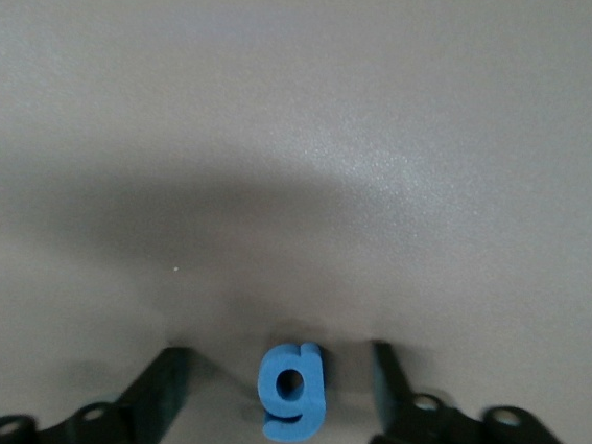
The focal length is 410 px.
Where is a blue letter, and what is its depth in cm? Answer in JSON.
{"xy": [294, 409], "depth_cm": 14.1}
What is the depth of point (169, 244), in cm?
14.4
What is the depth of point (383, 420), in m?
0.131
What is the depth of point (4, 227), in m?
0.142
